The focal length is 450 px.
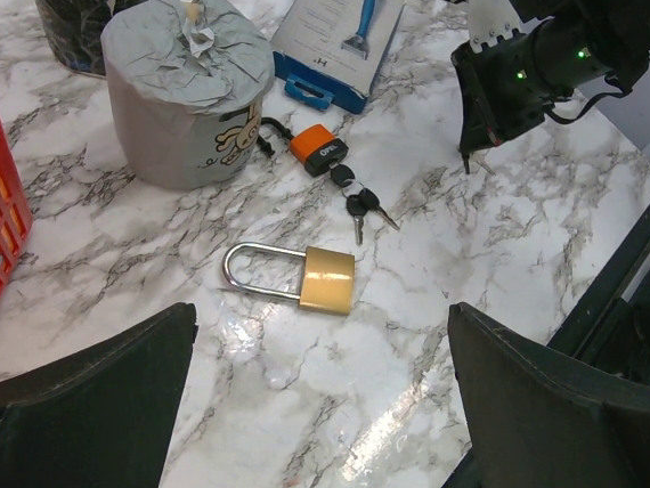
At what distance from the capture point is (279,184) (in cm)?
43.6

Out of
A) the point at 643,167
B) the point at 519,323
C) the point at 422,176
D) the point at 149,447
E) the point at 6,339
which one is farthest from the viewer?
the point at 643,167

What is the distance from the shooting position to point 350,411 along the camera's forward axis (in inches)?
14.34

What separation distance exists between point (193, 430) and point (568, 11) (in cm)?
41.0

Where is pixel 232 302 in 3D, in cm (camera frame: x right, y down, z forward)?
(-7.8, 4.9, 37.6)

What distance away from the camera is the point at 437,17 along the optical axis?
0.613 metres

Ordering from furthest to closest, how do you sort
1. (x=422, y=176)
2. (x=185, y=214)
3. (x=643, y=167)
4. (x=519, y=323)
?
(x=643, y=167), (x=422, y=176), (x=519, y=323), (x=185, y=214)

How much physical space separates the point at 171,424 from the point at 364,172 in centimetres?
37.2

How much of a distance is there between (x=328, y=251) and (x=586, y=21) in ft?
0.853

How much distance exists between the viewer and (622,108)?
2.070 feet

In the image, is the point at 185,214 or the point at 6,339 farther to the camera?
the point at 185,214

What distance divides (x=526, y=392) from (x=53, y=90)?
0.466 meters

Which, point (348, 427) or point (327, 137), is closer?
point (348, 427)

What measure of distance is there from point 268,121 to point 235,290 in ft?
0.588

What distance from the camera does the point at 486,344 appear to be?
0.359ft

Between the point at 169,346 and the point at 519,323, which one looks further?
the point at 519,323

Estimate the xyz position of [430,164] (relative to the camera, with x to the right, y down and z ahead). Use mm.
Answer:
(118, -88, 498)

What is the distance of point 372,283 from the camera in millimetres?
418

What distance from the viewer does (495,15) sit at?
1.292 feet

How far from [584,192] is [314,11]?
0.391 metres

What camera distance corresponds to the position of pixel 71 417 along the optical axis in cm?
8.2

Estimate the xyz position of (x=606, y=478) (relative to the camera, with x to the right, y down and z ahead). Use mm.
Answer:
(40, 33, 60)

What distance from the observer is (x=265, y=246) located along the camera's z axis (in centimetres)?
39.7
